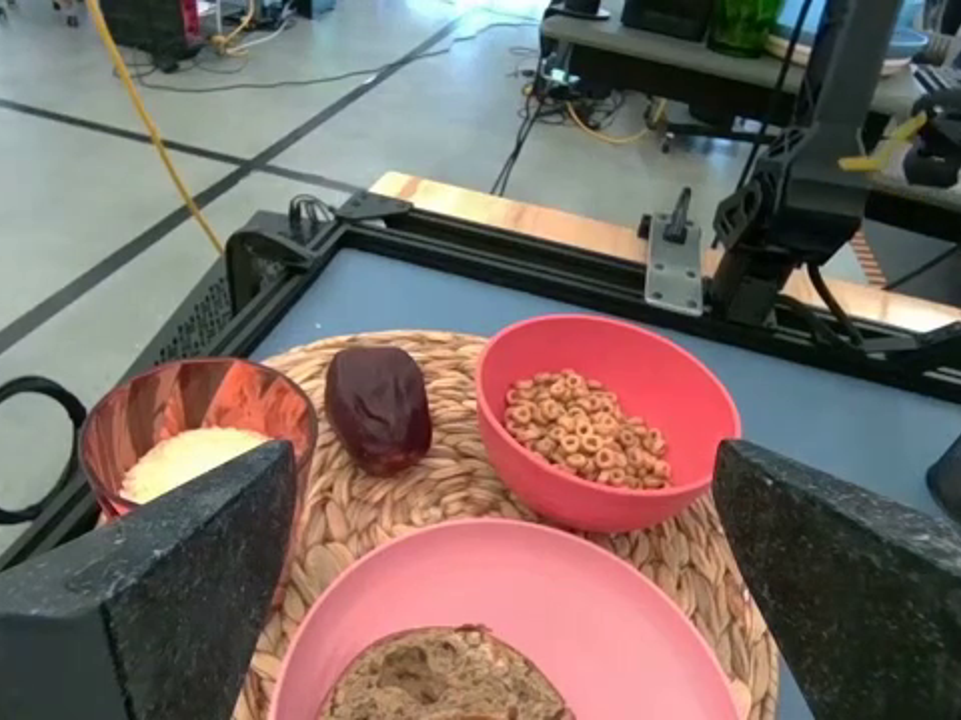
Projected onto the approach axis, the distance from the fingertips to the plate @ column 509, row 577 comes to 18.1cm.
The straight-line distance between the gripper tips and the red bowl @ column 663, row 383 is 32.5cm.
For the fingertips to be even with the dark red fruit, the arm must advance 24.9cm.
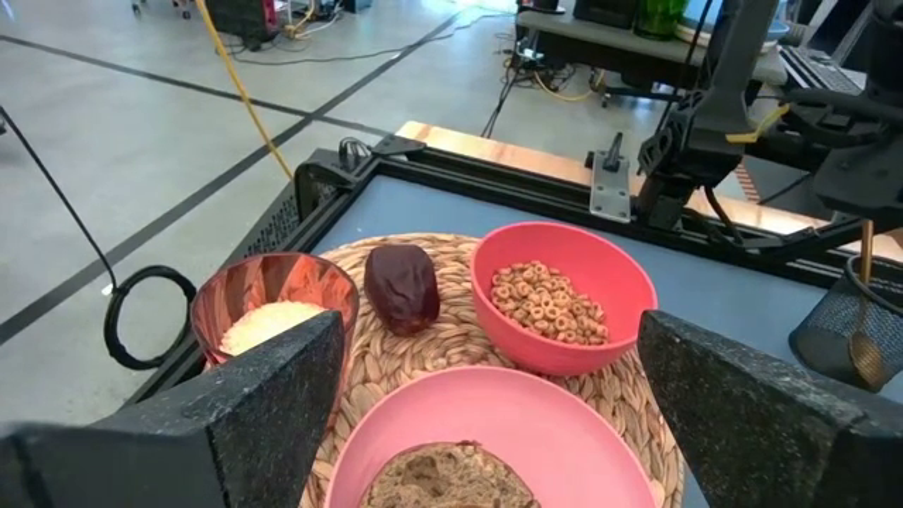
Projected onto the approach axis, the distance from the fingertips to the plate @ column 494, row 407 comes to 18.1cm.
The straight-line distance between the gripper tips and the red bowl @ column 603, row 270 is 32.5cm.
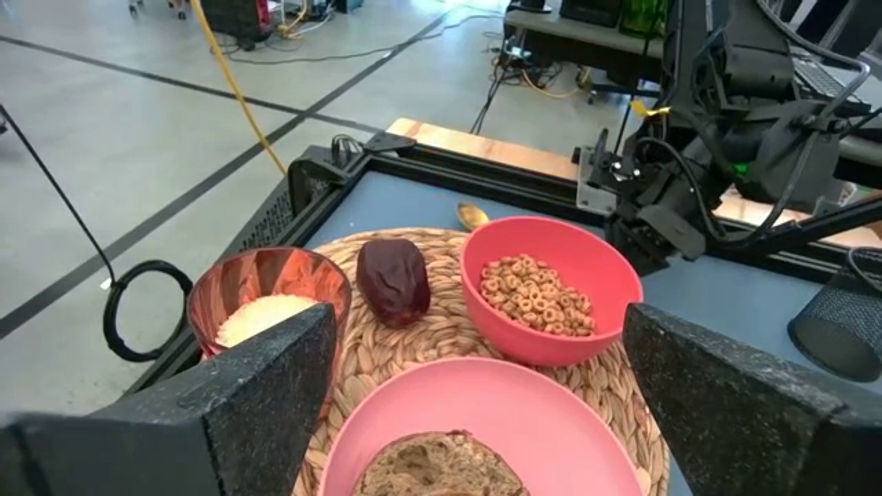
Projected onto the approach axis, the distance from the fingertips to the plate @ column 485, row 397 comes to 18.1cm.
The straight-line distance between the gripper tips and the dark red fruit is 26.7cm.
